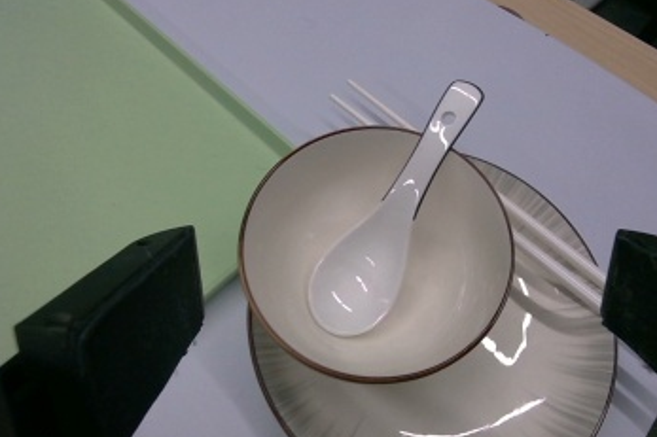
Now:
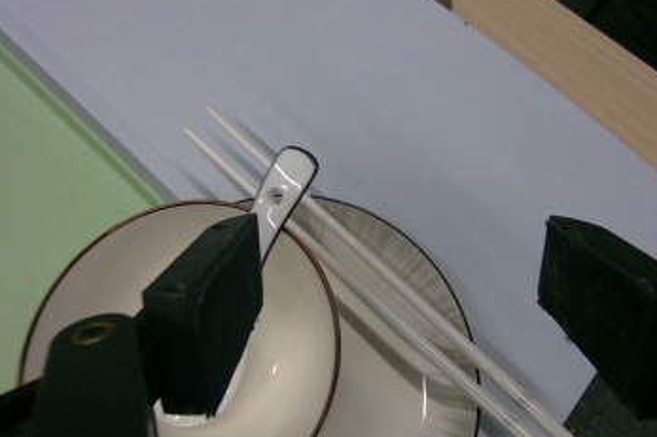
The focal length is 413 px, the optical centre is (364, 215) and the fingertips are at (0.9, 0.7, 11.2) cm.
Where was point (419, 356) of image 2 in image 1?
[539, 293]
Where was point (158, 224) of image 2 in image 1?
[339, 145]
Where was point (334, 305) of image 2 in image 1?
[507, 216]
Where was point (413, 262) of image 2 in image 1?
[537, 205]
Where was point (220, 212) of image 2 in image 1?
[392, 137]
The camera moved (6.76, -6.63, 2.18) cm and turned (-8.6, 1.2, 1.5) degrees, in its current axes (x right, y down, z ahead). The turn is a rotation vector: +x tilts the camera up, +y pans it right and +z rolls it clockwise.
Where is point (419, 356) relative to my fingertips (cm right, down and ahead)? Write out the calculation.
Same point in image 1: (539, 293)
Lens distortion: small
With the camera's turn undone = (539, 293) rotated by (8.6, -1.2, -1.5) degrees = (527, 225)
Disparity in y = 225 - 356 = -131 px
Pixels from centre = 225 - 215 = 10 px
Depth = (focal length · move down - pixels from centre · move ahead) / disparity = (413 · (-6.63) - 10 · 2.18) / (-131) = (-2738.19 - 21.8) / (-131) = -2759.99 / (-131) = 21.1 cm
Right of the camera = (x - centre x) · depth / focal length = (419 - 364) · 21.1 / 413 = 2.8 cm
Down from the camera = (y - centre y) · depth / focal length = (356 - 215) · 21.1 / 413 = 7.2 cm
From the fingertips = (right, down, depth) - fingertips = (2.8, 7.2, 21.1) - (0.9, 0.7, 11.2) = (1.9, 6.5, 9.9) cm
Is that point where the fingertips would close? no
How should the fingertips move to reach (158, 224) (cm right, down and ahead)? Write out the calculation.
Same point in image 1: (339, 145)
Lens distortion: small
With the camera's turn undone = (339, 145) rotated by (8.6, -1.2, -1.5) degrees = (326, 80)
Disparity in x = 326 - 158 = 168 px
Pixels from centre = 326 - 364 = -38 px
Depth = (focal length · move right - pixels from centre · move ahead) / disparity = (413 · 6.76 - (-38) · 2.18) / 168 = (2791.88 - (-82.84)) / 168 = 2874.72 / 168 = 17.1 cm
Right of the camera = (x - centre x) · depth / focal length = (158 - 364) · 17.1 / 413 = -8.5 cm
Down from the camera = (y - centre y) · depth / focal length = (224 - 215) · 17.1 / 413 = 0.4 cm
From the fingertips = (right, down, depth) - fingertips = (-8.5, 0.4, 17.1) - (0.9, 0.7, 11.2) = (-9.4, -0.3, 5.9) cm
Is that point where the fingertips would close? no
